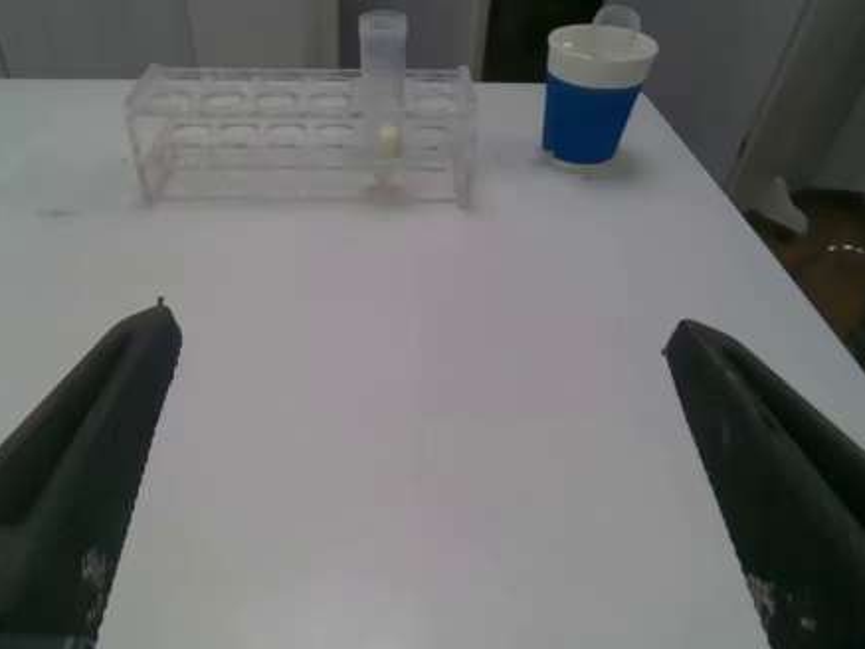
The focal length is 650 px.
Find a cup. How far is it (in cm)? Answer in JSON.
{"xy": [600, 52], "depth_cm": 48.3}
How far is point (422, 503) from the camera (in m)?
0.286
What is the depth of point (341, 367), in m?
0.349
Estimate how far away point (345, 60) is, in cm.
116.8
